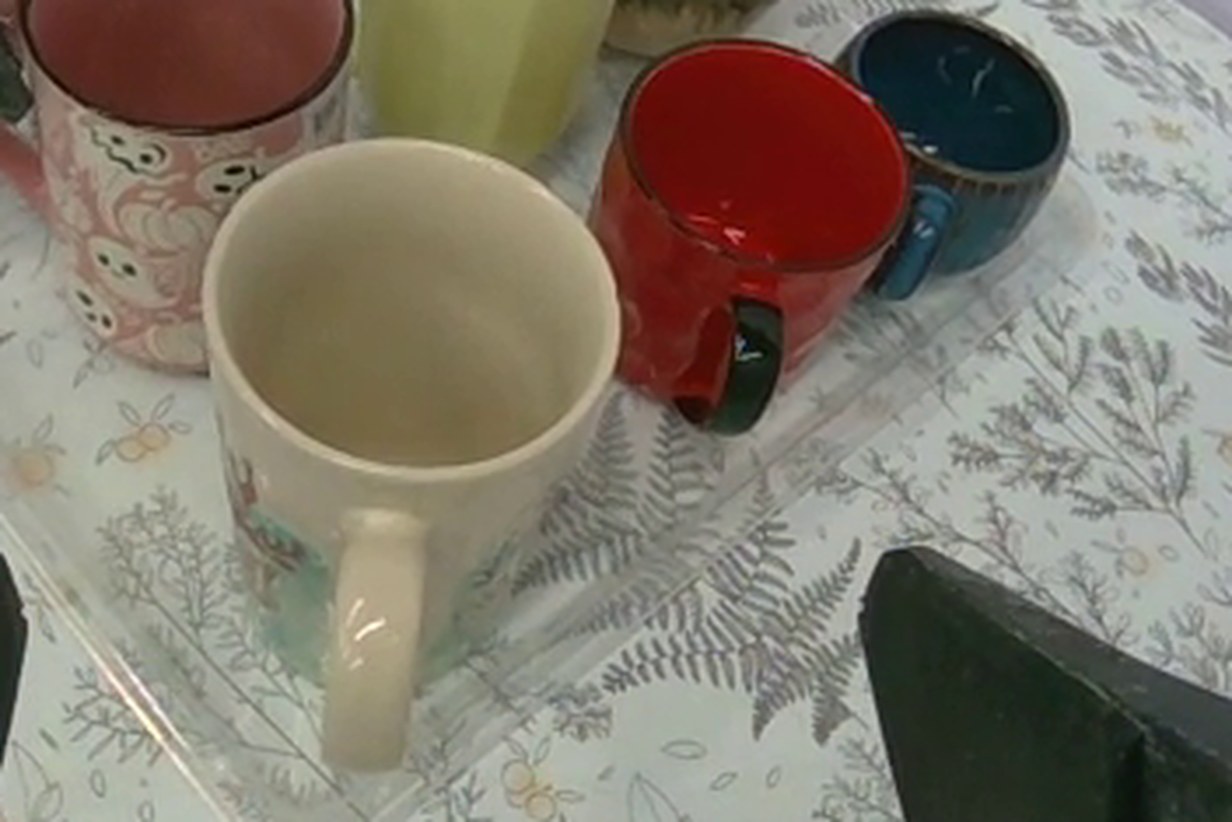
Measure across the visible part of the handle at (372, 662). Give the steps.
Actual size ≈ 5.5 cm
Opposite edges: (360, 772), (389, 511)
Apparent size = √((389 - 360)² + (772 - 511)²) = 263 px
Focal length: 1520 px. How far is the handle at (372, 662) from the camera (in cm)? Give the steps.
Distance from the camera = focal length · actual size / apparent size = 1520 · 5.5 / 263 = 31.8 cm
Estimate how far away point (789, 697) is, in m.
0.446
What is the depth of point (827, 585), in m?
0.468
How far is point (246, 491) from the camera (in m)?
0.354
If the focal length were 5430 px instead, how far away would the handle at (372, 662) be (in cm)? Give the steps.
Distance from the camera = focal length · actual size / apparent size = 5430 · 5.5 / 263 = 113.6 cm
